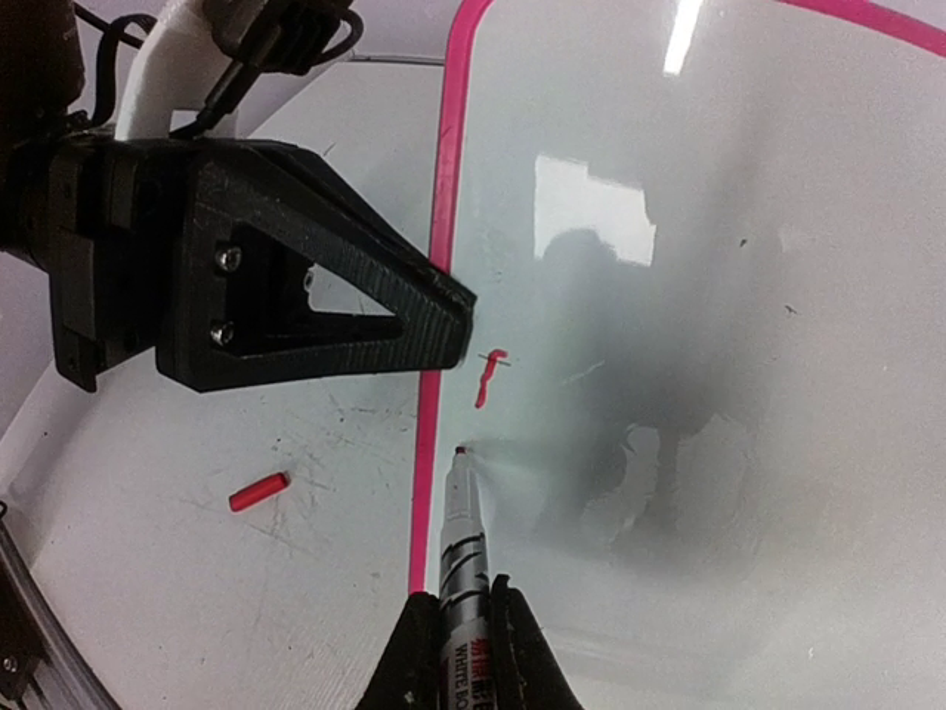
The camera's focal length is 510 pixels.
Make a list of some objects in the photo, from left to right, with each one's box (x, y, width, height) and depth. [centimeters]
- red marker cap: [229, 472, 61, 41]; 30.6 cm
- whiteboard with pink border: [411, 0, 535, 709]; 11.1 cm

